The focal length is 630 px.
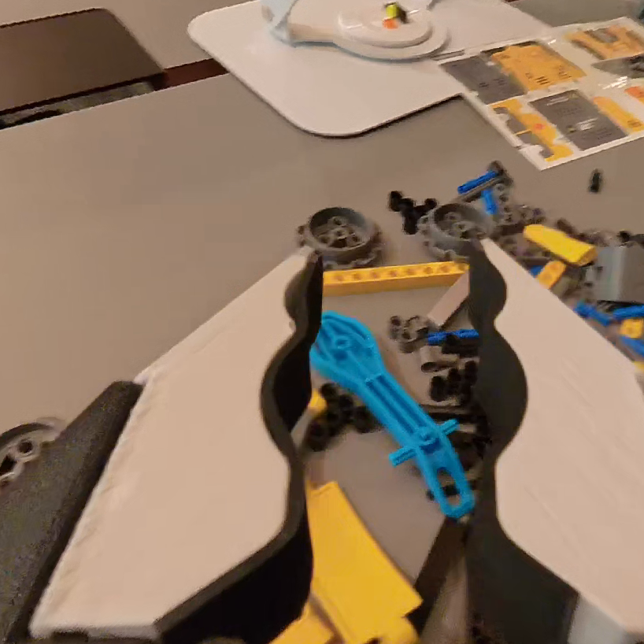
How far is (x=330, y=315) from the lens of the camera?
26.3 cm

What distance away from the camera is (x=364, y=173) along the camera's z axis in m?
0.337

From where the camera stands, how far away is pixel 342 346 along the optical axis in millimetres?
248

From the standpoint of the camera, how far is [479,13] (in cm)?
45.8

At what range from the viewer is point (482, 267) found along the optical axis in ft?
0.408

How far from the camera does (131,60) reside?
0.407m

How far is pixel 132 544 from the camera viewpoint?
0.243ft

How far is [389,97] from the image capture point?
38.1 centimetres
